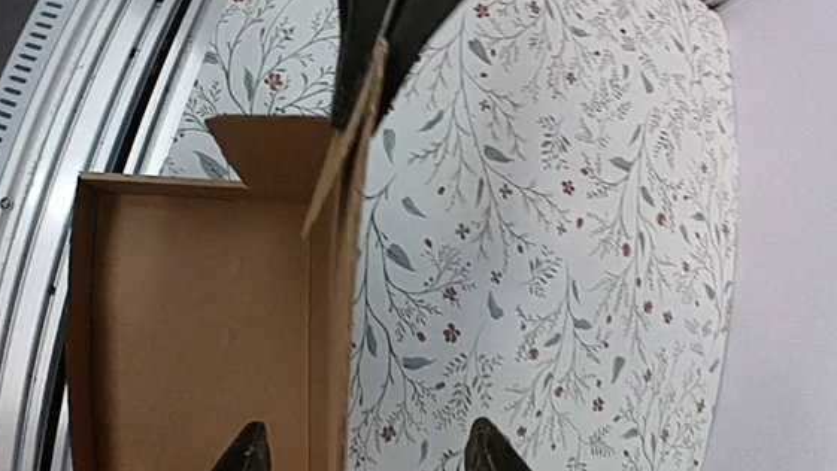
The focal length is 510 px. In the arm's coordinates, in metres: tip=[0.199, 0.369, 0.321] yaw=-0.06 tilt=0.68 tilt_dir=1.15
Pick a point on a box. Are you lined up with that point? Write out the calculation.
Box: at (212, 295)
Going straight down, the gripper lands at: (259, 325)
Offset right in the picture ≈ -0.036 m
Offset up in the picture ≈ 0.024 m
Picture right, in the arm's axes = (cos(yaw), sin(yaw)) = (cos(-0.06), sin(-0.06)) = (0.998, -0.060)
Picture up, in the arm's axes = (-sin(yaw), cos(yaw)) = (0.060, 0.998)
Move = offset right × picture right + offset up × picture up = -0.036 × (0.998, -0.060) + 0.024 × (0.060, 0.998) = (-0.034, 0.026) m
Goal = tip + move = (0.199, 0.369) + (-0.034, 0.026) = (0.165, 0.395) m
Length of the move = √((-0.034)² + 0.026²) = 0.043 m
Lined up (within 0.02 m)? 0.043 ≥ 0.02, so no
